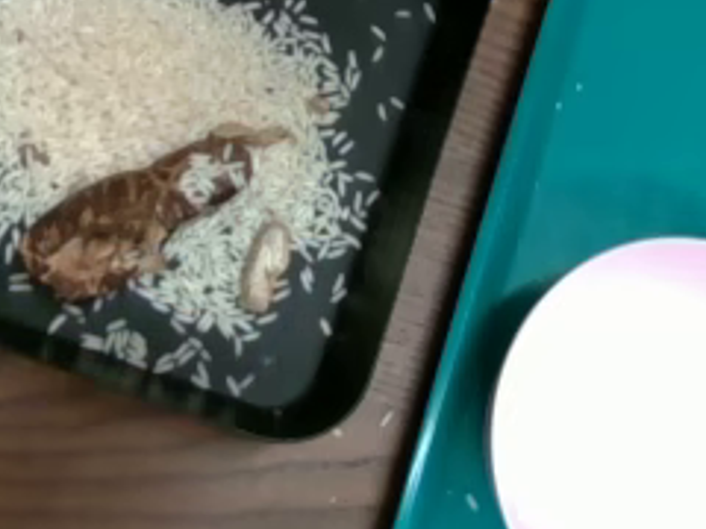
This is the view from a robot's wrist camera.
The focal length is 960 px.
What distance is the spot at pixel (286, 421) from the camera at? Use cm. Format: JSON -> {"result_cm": 29.8}
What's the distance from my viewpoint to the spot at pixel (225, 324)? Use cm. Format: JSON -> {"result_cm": 30.2}
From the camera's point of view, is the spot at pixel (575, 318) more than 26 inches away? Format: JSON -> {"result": false}
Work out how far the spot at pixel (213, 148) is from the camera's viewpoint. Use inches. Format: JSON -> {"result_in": 11.2}
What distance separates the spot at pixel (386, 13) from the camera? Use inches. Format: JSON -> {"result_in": 12.9}
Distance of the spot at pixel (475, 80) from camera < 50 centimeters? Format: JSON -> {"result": true}
